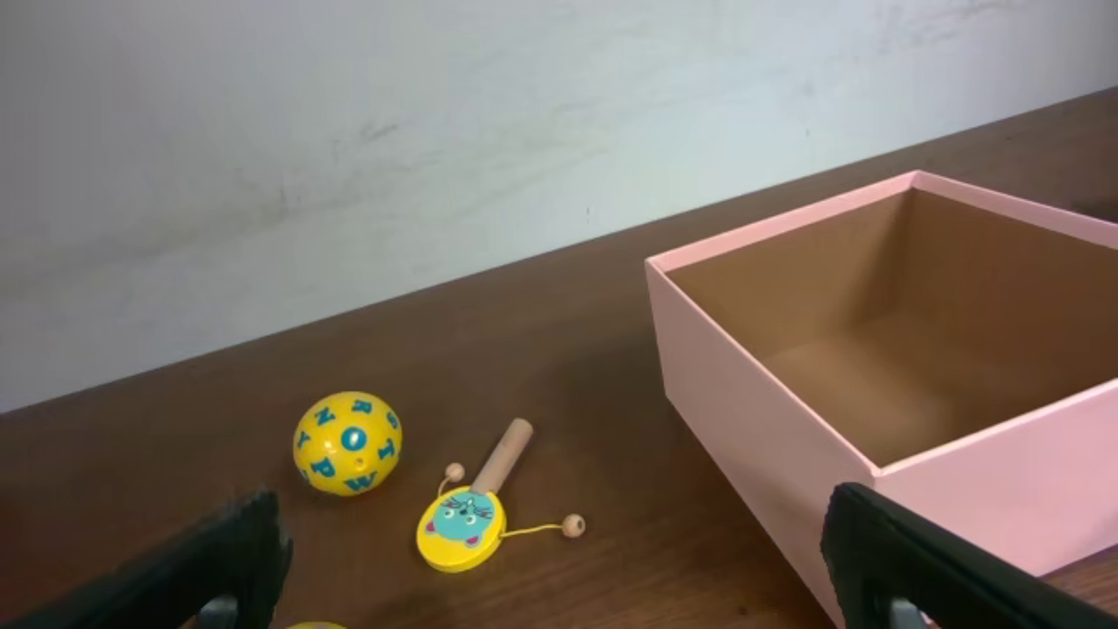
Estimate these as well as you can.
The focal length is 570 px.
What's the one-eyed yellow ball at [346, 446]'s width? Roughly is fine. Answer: 6 cm
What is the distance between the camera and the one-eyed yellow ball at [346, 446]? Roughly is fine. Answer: 33 cm
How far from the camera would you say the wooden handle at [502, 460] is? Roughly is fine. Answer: 34 cm
